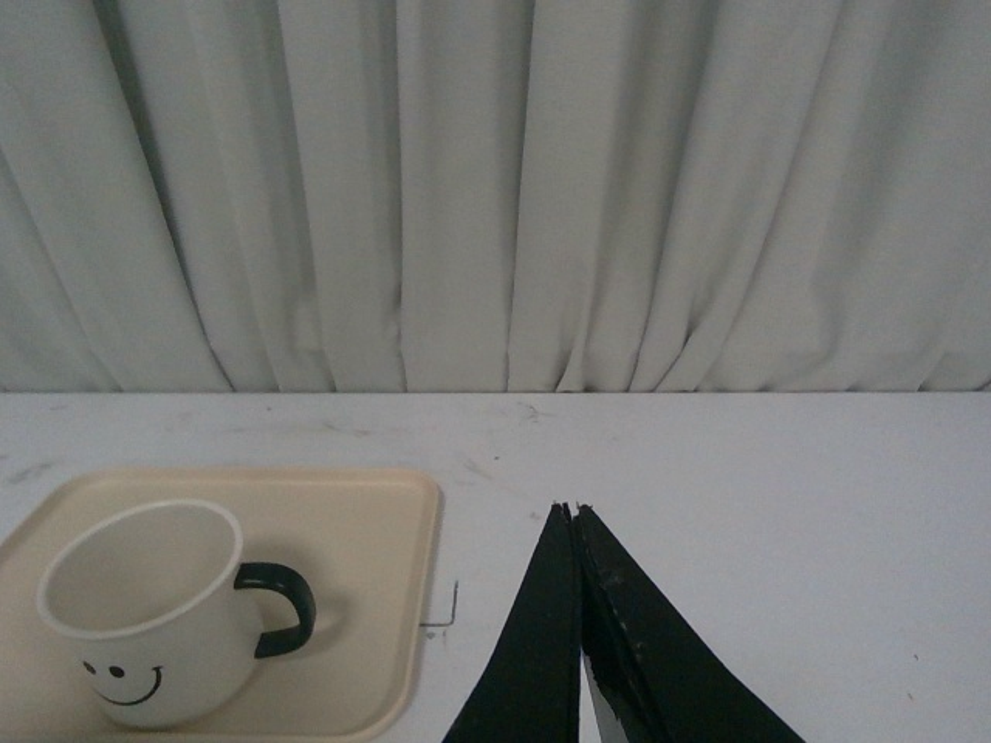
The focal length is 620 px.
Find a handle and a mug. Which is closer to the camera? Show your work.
Handle: at (270, 576), depth ~ 30.5 cm
Mug: at (152, 571), depth ~ 34.4 cm
Comparison: 30.5 < 34.4
Closer to the camera: handle
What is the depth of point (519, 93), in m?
0.450
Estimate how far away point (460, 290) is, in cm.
53.0
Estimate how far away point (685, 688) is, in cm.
6.2
